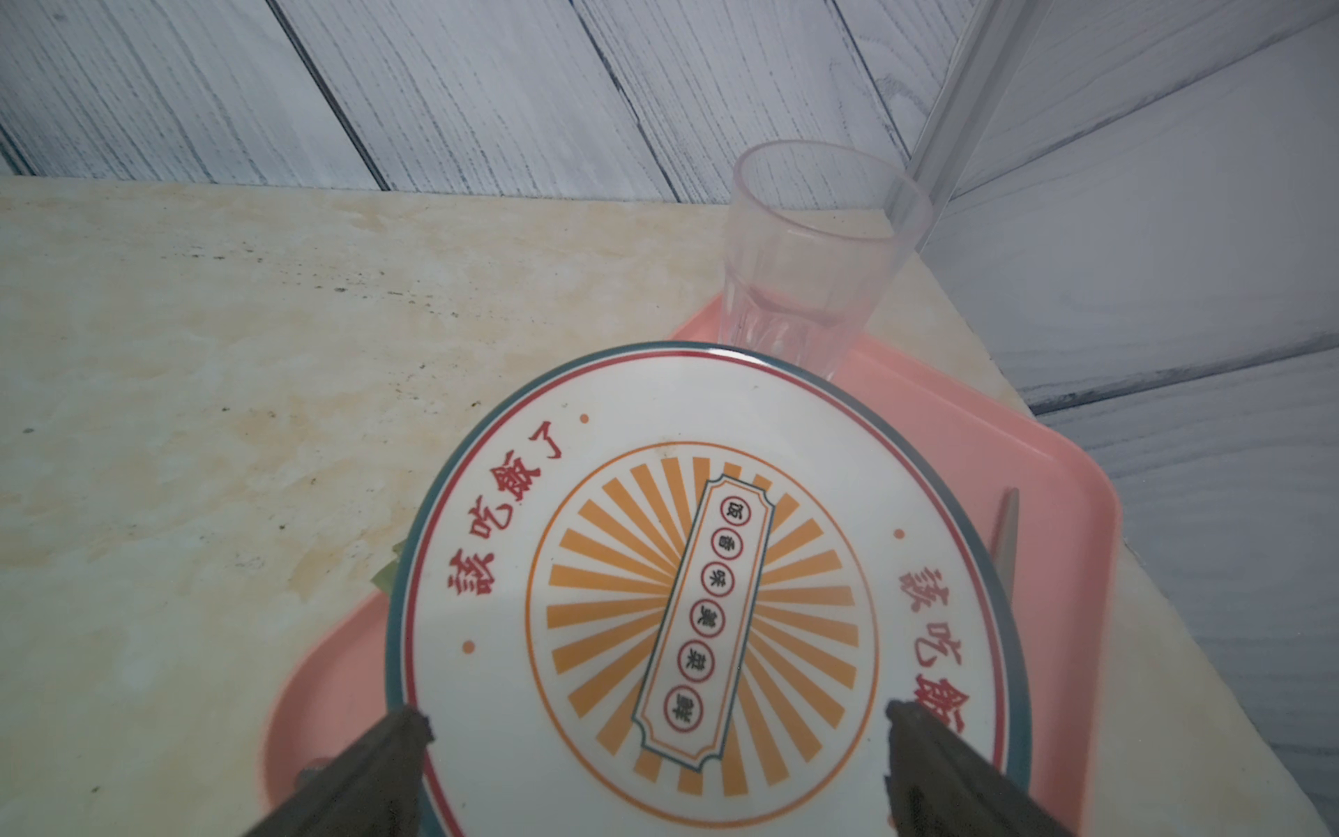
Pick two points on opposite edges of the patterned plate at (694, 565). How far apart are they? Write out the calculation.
Physical span ≈ 20.0 cm
Edges: (396, 590), (1000, 587)
Span in pixels = √((1000 − 396)² + (590 − 587)²) = 604 px
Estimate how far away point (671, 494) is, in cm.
18.8
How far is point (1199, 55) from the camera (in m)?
0.24
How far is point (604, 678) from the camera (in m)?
0.15
